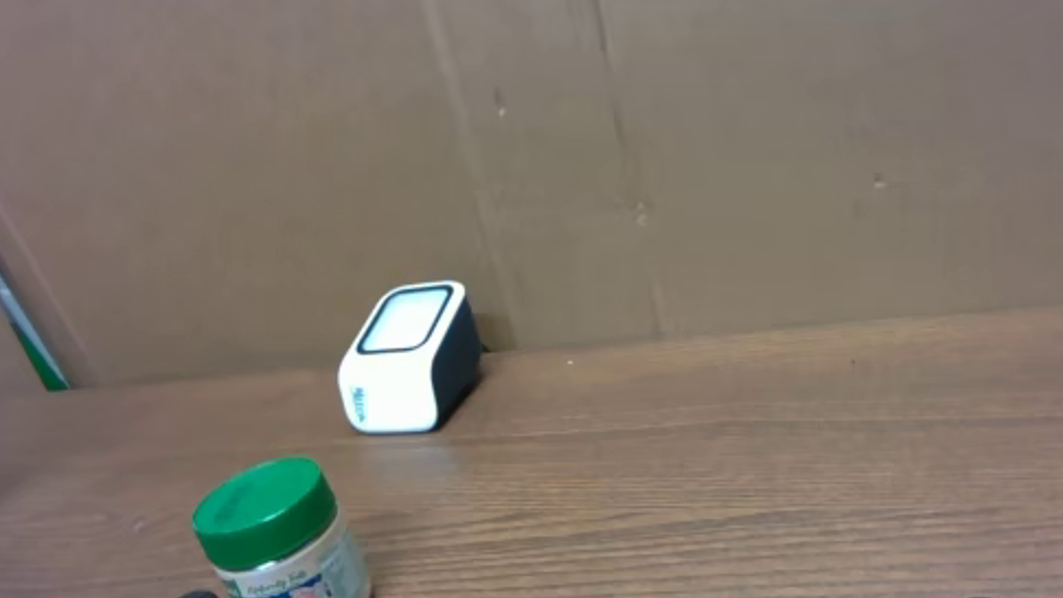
Against the white barcode scanner located at (406, 375), in depth from the camera, the green-lidded jar located at (286, 557) is closer.
Vertical direction of the green-lidded jar located at (286, 557) from the white barcode scanner located at (406, 375) in the frame: down
